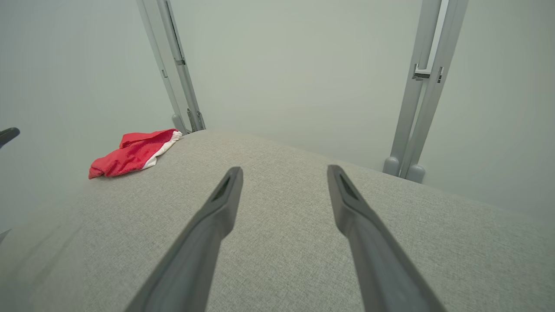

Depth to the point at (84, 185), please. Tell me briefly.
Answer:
That's 438 millimetres.
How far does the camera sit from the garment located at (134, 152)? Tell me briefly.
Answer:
The camera is 469 millimetres from the garment located at (134, 152).
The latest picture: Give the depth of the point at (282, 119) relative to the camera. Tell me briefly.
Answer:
Estimated at 828 millimetres.
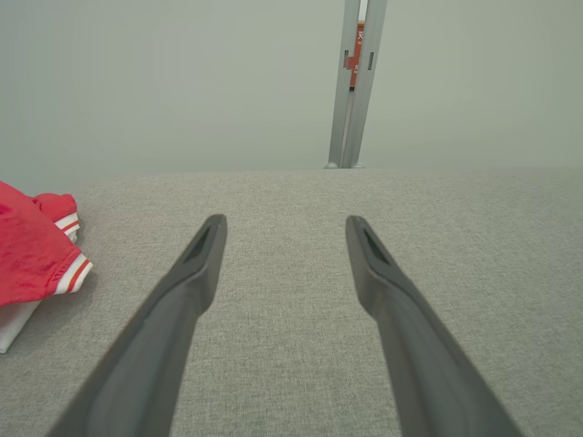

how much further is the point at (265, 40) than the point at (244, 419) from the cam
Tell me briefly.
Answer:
418 millimetres, approximately.
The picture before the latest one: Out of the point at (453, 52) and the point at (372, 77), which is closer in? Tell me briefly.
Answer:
The point at (453, 52) is the nearer one.
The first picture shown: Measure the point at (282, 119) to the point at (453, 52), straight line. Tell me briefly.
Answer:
Straight line: 528 millimetres.
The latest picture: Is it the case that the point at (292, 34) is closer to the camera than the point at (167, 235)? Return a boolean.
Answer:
False
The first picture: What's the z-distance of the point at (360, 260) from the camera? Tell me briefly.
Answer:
Somewhere near 70 millimetres.
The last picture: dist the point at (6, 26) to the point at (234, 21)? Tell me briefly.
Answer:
Just about 443 millimetres.
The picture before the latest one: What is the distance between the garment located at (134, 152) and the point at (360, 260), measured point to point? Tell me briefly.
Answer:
My estimate is 530 millimetres.
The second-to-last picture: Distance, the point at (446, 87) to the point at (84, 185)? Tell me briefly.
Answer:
My estimate is 820 millimetres.
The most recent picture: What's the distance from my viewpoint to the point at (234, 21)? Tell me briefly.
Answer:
562 millimetres or so.
